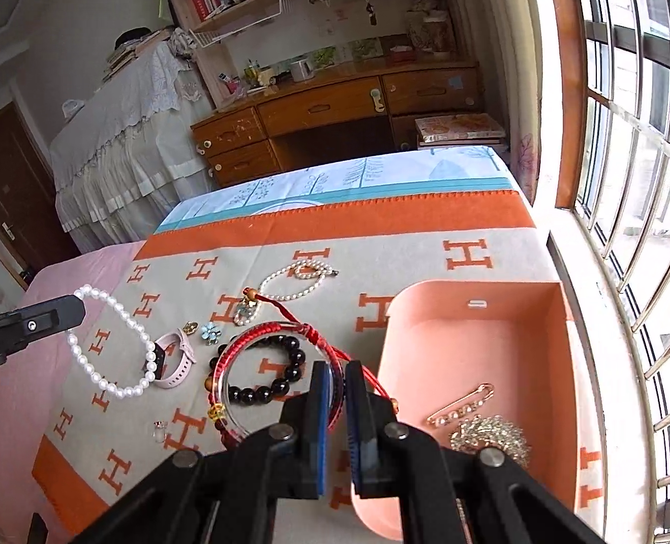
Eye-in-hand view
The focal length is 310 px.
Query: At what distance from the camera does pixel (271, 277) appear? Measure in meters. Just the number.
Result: 0.354
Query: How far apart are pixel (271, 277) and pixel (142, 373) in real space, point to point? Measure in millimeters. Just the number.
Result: 199
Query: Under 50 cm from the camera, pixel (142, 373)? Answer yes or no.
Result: Yes
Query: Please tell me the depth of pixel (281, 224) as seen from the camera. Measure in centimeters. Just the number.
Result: 43.2
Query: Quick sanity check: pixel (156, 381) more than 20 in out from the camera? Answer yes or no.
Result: No
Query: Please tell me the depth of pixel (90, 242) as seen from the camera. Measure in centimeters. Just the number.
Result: 176.6
